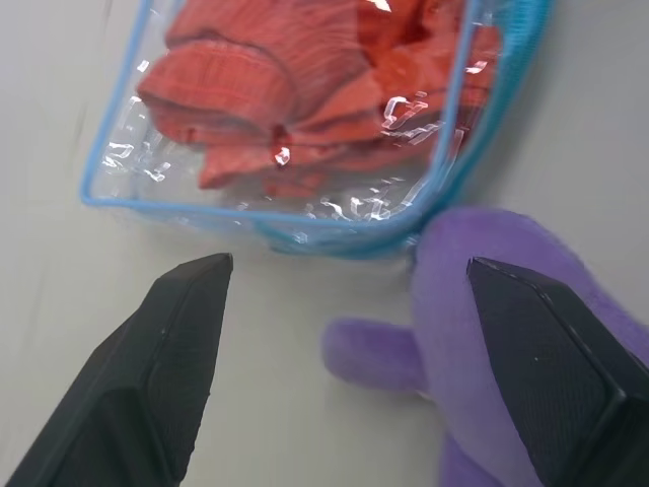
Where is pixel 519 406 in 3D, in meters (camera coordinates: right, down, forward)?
(0.038, 0.031, 0.076)

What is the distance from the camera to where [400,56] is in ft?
0.476

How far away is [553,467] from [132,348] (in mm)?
73

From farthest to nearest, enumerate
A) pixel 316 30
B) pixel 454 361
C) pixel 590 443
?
pixel 316 30
pixel 454 361
pixel 590 443

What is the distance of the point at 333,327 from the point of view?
0.465 ft

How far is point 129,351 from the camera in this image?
0.061 metres

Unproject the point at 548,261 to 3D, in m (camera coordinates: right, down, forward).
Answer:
(0.061, 0.004, 0.108)

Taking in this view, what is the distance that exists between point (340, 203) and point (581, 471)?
12.0cm

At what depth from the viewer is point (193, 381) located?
7.2 cm

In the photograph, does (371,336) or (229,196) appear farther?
(229,196)

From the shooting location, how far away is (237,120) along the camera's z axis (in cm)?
16.6

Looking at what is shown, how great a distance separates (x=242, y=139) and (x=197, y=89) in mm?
30

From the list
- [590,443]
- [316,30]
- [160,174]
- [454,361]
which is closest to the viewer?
[590,443]

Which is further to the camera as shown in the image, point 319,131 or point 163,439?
point 319,131

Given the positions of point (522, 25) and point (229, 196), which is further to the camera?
point (229, 196)

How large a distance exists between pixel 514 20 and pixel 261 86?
95 mm

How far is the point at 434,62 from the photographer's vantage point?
138 mm

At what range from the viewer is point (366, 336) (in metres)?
0.132

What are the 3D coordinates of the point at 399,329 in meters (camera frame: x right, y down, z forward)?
(0.025, 0.028, 0.133)

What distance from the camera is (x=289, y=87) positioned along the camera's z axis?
154 mm

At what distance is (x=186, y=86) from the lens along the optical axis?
172mm

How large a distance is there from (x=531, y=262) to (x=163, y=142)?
185mm
